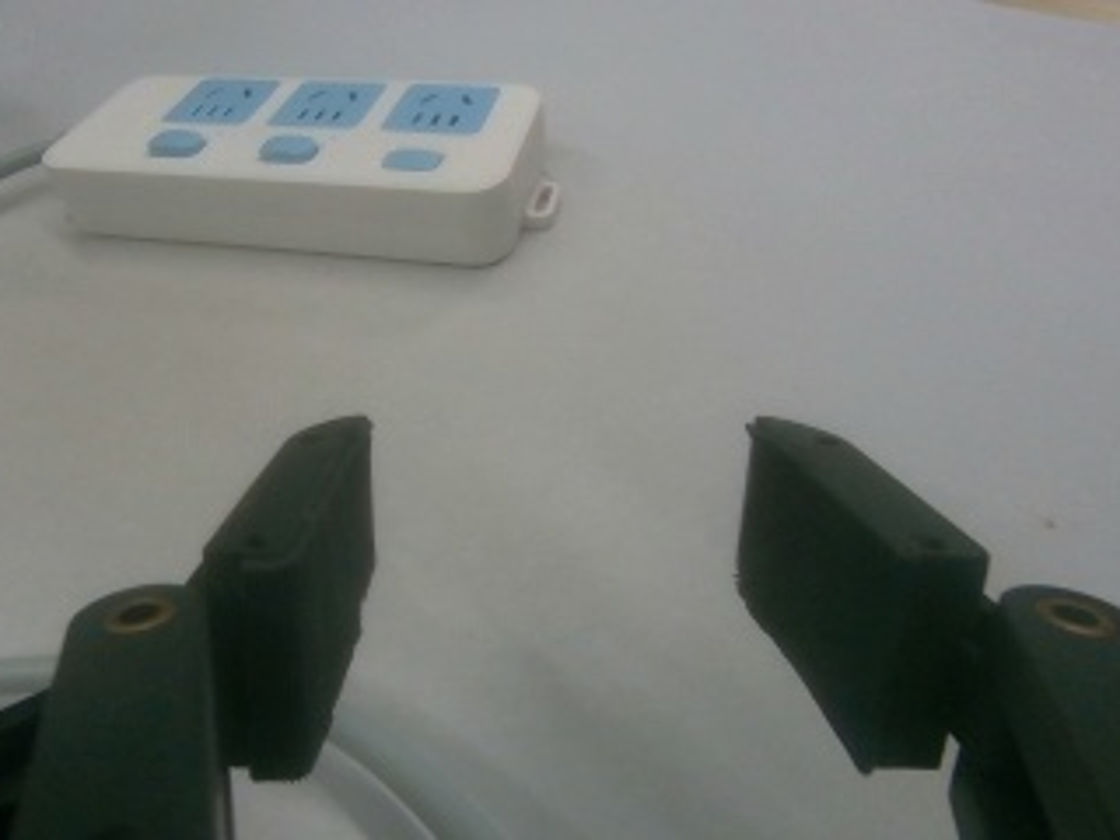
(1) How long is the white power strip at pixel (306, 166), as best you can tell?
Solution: 17.0 cm
